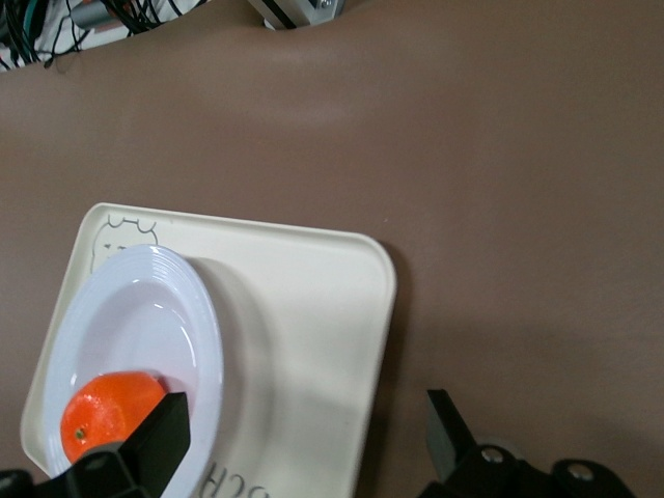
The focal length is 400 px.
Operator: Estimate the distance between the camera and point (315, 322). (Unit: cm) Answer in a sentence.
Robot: The camera is 27.4 cm from point (315, 322).
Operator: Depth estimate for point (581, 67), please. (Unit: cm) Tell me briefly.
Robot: About 22.3 cm from the camera.
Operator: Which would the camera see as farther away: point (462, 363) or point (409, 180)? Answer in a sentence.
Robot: Point (409, 180) is the farther one.
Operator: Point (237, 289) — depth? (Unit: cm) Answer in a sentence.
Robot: The depth is 31.8 cm.
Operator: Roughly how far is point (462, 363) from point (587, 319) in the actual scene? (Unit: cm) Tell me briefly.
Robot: Straight line: 6.7 cm.
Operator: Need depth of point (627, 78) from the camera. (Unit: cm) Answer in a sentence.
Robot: That's 21.1 cm.
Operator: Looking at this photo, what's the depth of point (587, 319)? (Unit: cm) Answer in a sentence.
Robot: It's 19.8 cm away.
